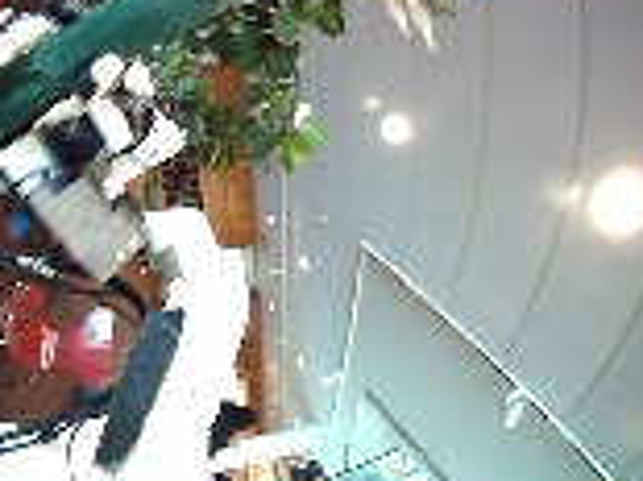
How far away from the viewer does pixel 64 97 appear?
0.419 feet

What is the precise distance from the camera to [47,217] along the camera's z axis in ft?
0.411

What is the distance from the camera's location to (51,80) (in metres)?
0.115

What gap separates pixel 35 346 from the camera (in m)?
1.080

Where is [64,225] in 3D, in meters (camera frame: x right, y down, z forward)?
(-0.138, -0.003, 0.134)

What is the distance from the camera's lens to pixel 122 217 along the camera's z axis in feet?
0.542

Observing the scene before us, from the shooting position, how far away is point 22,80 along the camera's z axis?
0.107 m

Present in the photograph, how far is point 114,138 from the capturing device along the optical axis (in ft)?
0.476

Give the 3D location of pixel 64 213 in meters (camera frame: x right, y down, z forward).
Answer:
(-0.138, -0.010, 0.133)

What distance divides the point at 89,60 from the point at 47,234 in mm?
104

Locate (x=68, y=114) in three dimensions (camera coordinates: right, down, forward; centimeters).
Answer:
(-14.5, -7.1, 13.3)

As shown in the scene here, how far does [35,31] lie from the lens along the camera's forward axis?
105 mm

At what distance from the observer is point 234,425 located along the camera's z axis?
2429 millimetres
